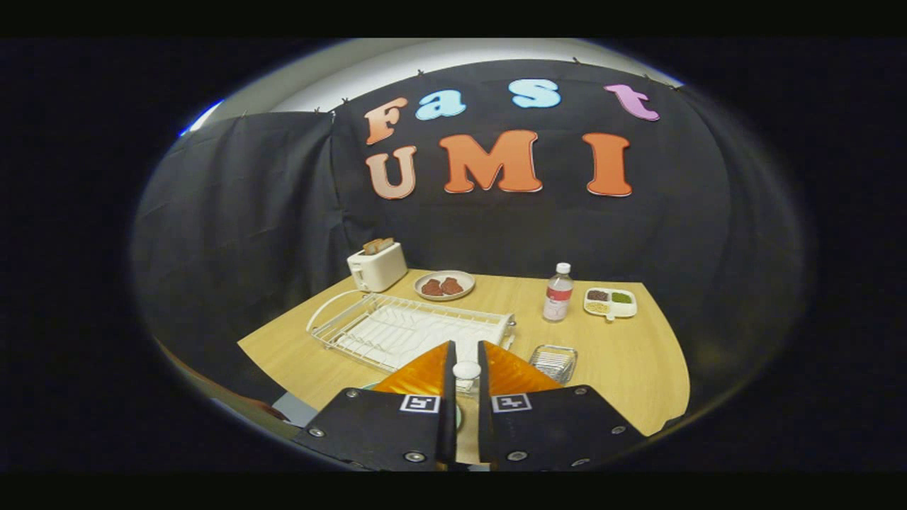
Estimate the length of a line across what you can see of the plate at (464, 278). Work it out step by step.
Real size ≈ 20.6 cm
Edges: (414, 285), (474, 285)
Size in the image = 474 - 414 = 60 px
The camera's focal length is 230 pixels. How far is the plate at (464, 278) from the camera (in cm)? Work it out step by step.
Depth = focal length × real size / size in the image = 230 × 20.6 / 60 = 79.0 cm
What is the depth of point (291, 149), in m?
0.789
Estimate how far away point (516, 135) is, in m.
0.631
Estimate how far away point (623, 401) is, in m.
0.272
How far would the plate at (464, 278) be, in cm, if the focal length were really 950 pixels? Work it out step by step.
Depth = focal length × real size / size in the image = 950 × 20.6 / 60 = 326.2 cm
